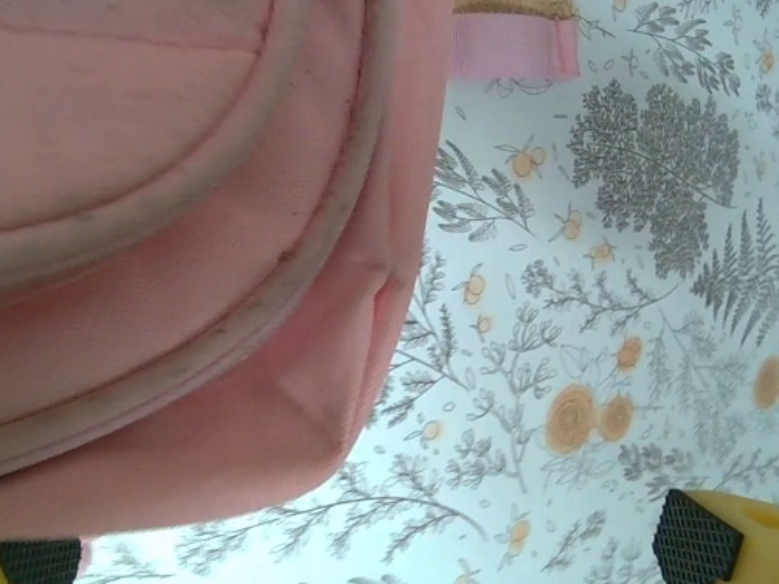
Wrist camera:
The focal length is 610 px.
<question>How do I reposition the tool tip sideways and up or down so it's aimed at the bag at (x=89, y=238) in centimeters?</question>
<answer>left by 5 cm / up by 4 cm</answer>
